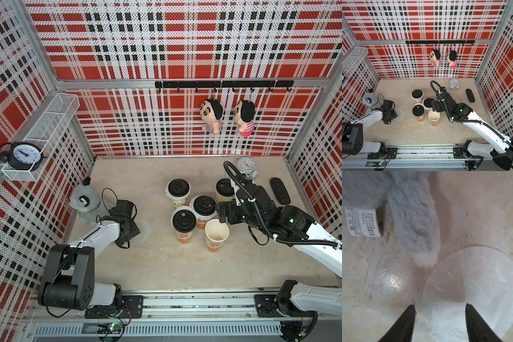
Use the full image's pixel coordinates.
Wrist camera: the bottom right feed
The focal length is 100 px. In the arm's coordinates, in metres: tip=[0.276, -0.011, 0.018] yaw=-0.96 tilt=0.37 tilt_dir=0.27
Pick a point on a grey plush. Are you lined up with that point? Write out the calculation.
Grey plush: at (414, 222)
Spot straight below the gripper: (438, 304)
Offset right in the image ≈ -0.019 m
Offset up in the image ≈ 0.073 m
Image right, in the arm's axes = (cos(yaw), sin(yaw)) = (cos(-0.96), sin(-0.96)) = (0.574, -0.819)
Image up, in the arm's axes = (-sin(yaw), cos(yaw)) = (0.819, 0.574)
Move = offset right × image right + offset up × image up = -0.019 × (0.574, -0.819) + 0.073 × (0.819, 0.574) = (0.049, 0.057) m
Target = tip + move = (0.276, -0.011) + (0.049, 0.057) = (0.325, 0.046) m
Distance to move = √(0.049² + 0.057²) = 0.075 m
Lined up (within 0.02 m)? 0.075 ≥ 0.02, so no
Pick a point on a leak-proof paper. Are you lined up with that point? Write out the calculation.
Leak-proof paper: at (473, 280)
Spot straight below the gripper: (438, 304)
Offset right in the image ≈ 0.038 m
Offset up in the image ≈ 0.025 m
Image right, in the arm's axes = (cos(yaw), sin(yaw)) = (cos(-0.96), sin(-0.96)) = (0.574, -0.819)
Image up, in the arm's axes = (-sin(yaw), cos(yaw)) = (0.819, 0.574)
Move = offset right × image right + offset up × image up = 0.038 × (0.574, -0.819) + 0.025 × (0.819, 0.574) = (0.042, -0.017) m
Target = tip + move = (0.276, -0.011) + (0.042, -0.017) = (0.318, -0.028) m
Distance to move = √(0.042² + (-0.017)²) = 0.045 m
Lined up (within 0.02 m)? 0.045 ≥ 0.02, so no
